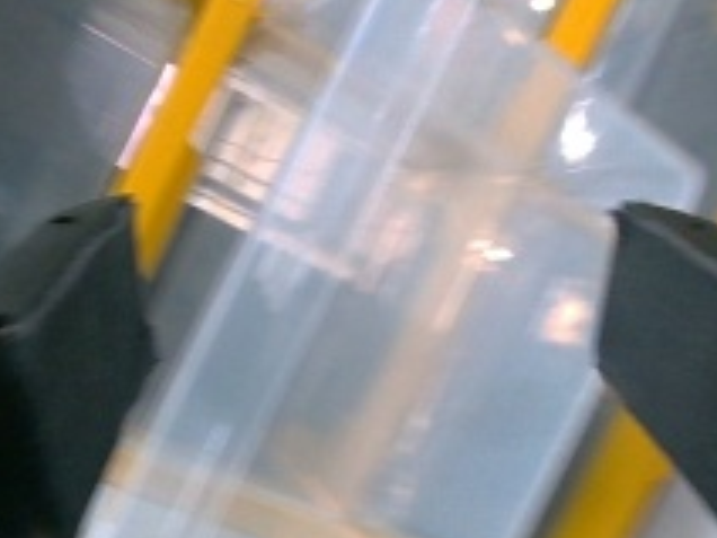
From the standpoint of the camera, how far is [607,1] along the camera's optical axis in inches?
9.32

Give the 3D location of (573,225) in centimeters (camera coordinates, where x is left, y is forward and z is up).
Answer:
(-4.1, 14.4, 0.8)

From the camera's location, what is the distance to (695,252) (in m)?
0.10

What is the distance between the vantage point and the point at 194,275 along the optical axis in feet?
0.67

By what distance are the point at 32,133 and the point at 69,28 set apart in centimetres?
2.9

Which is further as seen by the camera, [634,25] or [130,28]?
[634,25]

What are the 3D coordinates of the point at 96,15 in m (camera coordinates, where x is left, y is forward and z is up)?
(0.070, 0.196, 0.067)

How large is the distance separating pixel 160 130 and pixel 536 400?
0.12 meters

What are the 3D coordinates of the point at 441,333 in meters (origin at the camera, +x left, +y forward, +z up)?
(-0.015, 0.139, -0.012)

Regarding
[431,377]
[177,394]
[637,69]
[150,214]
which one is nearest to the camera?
[177,394]

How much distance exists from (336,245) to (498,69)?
48 mm

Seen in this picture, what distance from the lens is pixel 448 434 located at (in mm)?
143

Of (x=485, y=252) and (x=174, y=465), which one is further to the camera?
(x=485, y=252)

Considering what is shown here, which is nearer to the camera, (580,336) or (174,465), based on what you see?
(174,465)

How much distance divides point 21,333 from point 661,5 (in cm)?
22.6

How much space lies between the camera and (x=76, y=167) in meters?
0.20

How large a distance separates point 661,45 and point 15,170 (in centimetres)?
19.6

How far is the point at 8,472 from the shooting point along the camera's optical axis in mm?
79

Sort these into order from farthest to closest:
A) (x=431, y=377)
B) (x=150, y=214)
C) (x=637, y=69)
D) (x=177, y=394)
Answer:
(x=637, y=69) > (x=150, y=214) > (x=431, y=377) > (x=177, y=394)

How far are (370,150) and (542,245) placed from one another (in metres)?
0.05

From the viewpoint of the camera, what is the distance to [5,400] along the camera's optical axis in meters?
0.08

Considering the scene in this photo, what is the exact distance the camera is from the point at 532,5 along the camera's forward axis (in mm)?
237

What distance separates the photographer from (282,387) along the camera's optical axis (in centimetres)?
11.0
